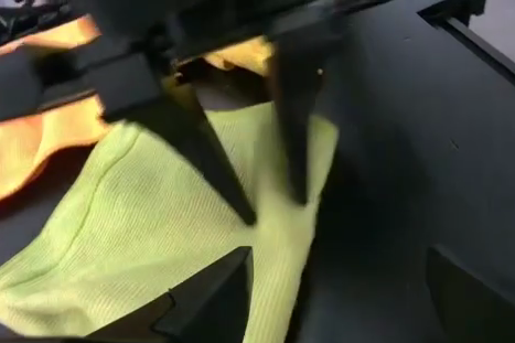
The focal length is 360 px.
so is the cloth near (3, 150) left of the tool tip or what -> Yes.
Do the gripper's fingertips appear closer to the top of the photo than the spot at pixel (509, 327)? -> Yes.
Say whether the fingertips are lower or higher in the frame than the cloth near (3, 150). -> The fingertips are lower in the frame.
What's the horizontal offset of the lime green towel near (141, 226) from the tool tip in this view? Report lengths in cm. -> 10.2 cm left, roughly.
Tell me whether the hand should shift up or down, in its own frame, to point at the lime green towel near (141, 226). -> It's down.
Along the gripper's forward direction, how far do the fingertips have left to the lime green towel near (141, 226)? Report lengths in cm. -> The lime green towel near (141, 226): 8.0 cm.
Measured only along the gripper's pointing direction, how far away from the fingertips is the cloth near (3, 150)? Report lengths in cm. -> 15.3 cm ahead.
